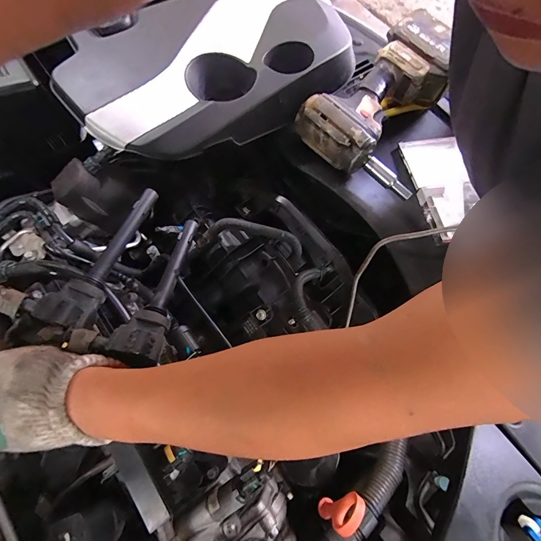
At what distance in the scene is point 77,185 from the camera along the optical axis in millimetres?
403

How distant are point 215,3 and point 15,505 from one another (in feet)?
2.268

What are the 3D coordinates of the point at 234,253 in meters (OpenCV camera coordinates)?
(-0.048, -0.023, 0.429)

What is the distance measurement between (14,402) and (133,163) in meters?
0.380

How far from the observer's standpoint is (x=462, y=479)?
31.1 centimetres

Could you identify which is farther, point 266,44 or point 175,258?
point 266,44

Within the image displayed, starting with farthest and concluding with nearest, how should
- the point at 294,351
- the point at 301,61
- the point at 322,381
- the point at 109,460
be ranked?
the point at 301,61 > the point at 109,460 > the point at 294,351 > the point at 322,381

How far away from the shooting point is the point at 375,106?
1.526ft

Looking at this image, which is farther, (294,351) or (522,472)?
(522,472)

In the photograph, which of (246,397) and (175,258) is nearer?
(246,397)

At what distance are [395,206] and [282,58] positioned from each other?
0.268 meters

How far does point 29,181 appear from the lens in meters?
0.473

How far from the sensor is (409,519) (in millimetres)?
483

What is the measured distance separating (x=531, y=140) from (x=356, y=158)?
230 mm

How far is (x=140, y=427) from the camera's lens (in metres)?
0.233

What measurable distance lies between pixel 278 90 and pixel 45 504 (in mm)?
527

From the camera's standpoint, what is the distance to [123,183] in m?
0.441

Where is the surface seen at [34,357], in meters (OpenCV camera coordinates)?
(-0.195, 0.073, 0.265)

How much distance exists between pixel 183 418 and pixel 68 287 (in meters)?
0.187

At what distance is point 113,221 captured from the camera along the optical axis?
440 mm

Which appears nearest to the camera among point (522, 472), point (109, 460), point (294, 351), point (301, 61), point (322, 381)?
point (322, 381)

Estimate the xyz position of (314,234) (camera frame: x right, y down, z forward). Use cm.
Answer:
(6.6, -5.3, 46.3)

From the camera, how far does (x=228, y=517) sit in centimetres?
30.4
